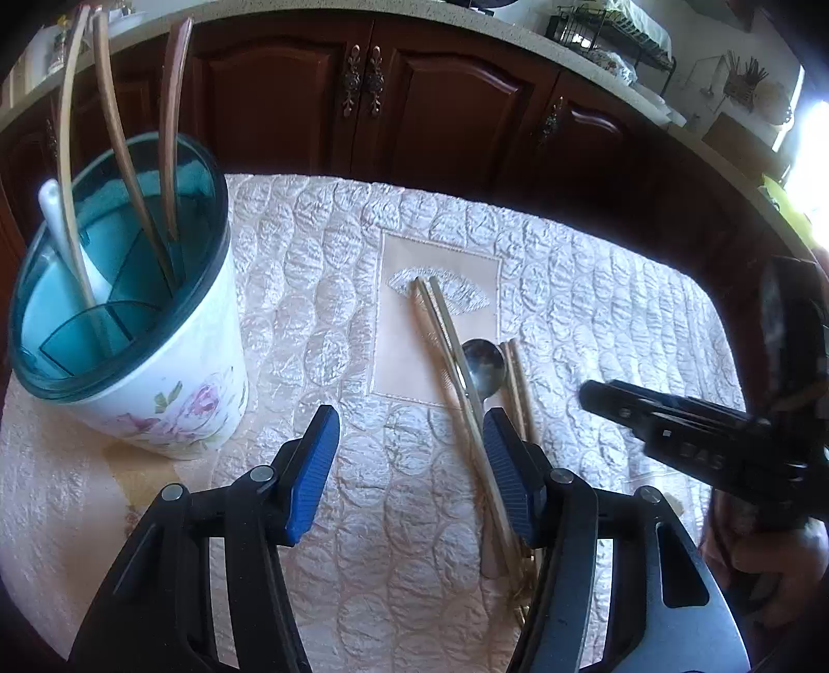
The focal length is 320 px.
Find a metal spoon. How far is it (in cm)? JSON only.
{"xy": [485, 361], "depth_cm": 21.0}
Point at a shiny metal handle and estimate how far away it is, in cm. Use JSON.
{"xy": [352, 73], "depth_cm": 43.6}
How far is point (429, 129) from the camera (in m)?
0.559
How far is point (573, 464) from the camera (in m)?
0.191
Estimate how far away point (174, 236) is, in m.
0.115
